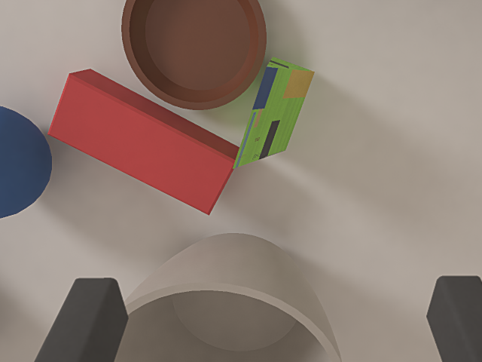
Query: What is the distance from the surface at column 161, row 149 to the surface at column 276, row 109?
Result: 6.0 cm.
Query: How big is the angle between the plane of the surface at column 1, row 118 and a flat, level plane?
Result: 80 degrees.
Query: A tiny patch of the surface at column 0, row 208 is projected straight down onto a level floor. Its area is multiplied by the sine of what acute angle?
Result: 39 degrees.
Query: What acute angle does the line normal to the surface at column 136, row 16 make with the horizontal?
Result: 28 degrees.
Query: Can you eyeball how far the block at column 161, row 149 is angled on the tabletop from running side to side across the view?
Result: 27 degrees.
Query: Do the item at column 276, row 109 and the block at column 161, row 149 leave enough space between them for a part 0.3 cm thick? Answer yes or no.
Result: Yes.
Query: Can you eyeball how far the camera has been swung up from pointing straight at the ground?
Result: 21 degrees.
